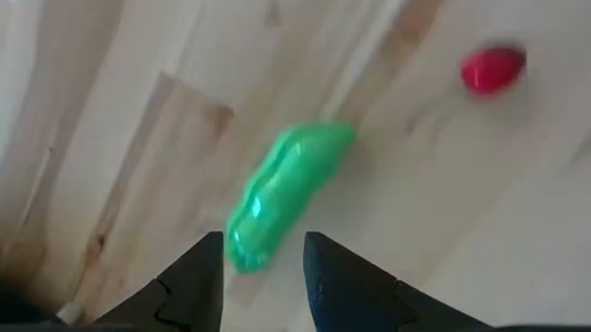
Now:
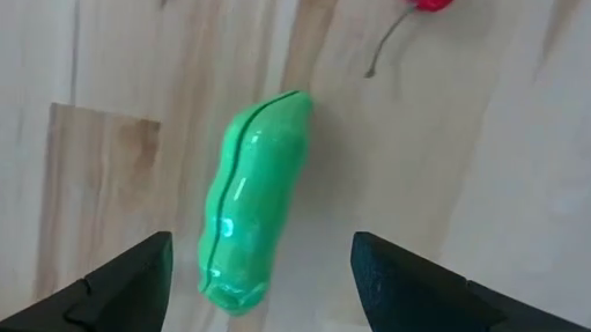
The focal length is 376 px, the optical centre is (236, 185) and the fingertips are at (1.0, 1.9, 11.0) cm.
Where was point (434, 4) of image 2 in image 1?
[481, 88]
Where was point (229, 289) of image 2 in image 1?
[241, 252]
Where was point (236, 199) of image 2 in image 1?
[270, 188]
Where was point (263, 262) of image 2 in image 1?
[272, 240]
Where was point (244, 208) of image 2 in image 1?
[273, 197]
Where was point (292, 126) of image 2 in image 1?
[329, 150]
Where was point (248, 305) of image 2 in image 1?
[250, 268]
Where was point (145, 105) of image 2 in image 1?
[228, 95]
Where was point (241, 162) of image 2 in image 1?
[282, 163]
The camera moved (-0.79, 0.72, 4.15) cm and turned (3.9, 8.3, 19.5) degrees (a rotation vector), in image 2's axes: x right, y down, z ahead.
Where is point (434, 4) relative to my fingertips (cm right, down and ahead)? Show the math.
In image 1: (481, 88)
Lens distortion: small
Corrected for the turn = (481, 88) rotated by (-3.9, -8.3, -19.5) degrees = (370, 60)
Parallax in x = 370 - 434 = -64 px
Pixels from centre = 370 - 236 = 134 px
Depth = (focal length * move right - pixels from centre * move ahead) / parallax = (376 * (-0.79) - 134 * 4.15) / (-64) = (-297.04 - 556.1) / (-64) = -853.14 / (-64) = 13.3 cm
Right of the camera = (x - centre x) * depth / focal length = (434 - 236) * 13.3 / 376 = 7.0 cm
Down from the camera = (y - centre y) * depth / focal length = (4 - 185) * 13.3 / 376 = -6.4 cm
Offset = (right, down, depth) - fingertips = (7.0, -6.4, 13.3) - (1.0, 1.9, 11.0) = (6.0, -8.3, 2.3) cm
Between the fingers? no
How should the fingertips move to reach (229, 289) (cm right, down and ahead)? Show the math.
In image 1: (241, 252)
Lens distortion: small
Corrected for the turn = (241, 252) rotated by (-3.9, -8.3, -19.5) degrees = (214, 282)
Parallax in x = 214 - 229 = -15 px
Pixels from centre = 214 - 236 = -22 px
Depth = (focal length * move right - pixels from centre * move ahead) / parallax = (376 * (-0.79) - (-22) * 4.15) / (-15) = (-297.04 - (-91.3)) / (-15) = -205.74 / (-15) = 13.7 cm
Right of the camera = (x - centre x) * depth / focal length = (229 - 236) * 13.7 / 376 = -0.3 cm
Down from the camera = (y - centre y) * depth / focal length = (289 - 185) * 13.7 / 376 = 3.8 cm
Offset = (right, down, depth) - fingertips = (-0.3, 3.8, 13.7) - (1.0, 1.9, 11.0) = (-1.3, 1.9, 2.7) cm
Between the fingers? no
